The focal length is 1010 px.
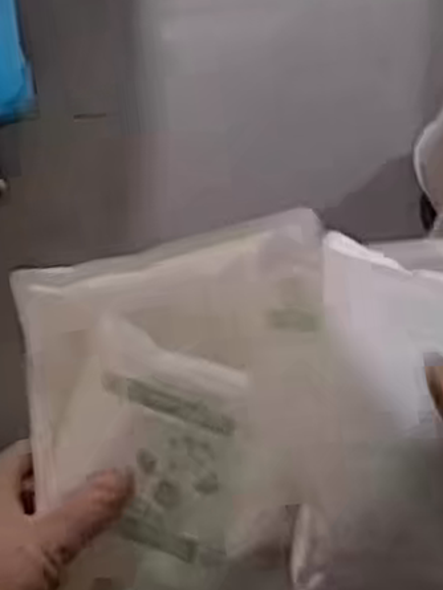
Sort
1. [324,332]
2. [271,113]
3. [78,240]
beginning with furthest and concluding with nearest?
[271,113] → [78,240] → [324,332]

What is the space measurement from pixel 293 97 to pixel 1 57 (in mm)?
455

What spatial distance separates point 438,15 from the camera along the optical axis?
1.601 meters

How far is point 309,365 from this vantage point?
530 mm

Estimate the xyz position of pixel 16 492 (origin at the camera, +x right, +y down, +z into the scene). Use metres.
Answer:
(-0.110, 0.105, 0.555)

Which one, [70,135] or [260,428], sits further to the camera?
[70,135]

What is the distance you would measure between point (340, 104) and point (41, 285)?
41.89 inches

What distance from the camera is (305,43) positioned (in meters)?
1.590

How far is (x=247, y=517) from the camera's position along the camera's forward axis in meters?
0.544

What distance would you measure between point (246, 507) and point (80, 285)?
0.148 m

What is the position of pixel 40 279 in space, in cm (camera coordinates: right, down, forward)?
(-10.1, -0.9, 56.3)

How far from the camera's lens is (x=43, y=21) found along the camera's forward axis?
73.96 inches

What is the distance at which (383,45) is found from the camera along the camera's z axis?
1.575 metres

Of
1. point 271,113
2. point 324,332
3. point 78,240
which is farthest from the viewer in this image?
point 271,113

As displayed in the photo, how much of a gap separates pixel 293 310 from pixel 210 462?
0.094 metres

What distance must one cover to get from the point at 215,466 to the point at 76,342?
100mm

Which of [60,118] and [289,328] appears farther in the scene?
[60,118]

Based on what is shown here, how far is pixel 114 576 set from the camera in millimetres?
534

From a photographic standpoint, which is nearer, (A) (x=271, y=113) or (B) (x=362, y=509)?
(B) (x=362, y=509)

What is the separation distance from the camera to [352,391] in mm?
531

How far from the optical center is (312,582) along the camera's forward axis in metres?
0.519

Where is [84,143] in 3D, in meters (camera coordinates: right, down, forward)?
(-0.205, -0.225, 1.479)

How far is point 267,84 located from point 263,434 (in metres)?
1.102
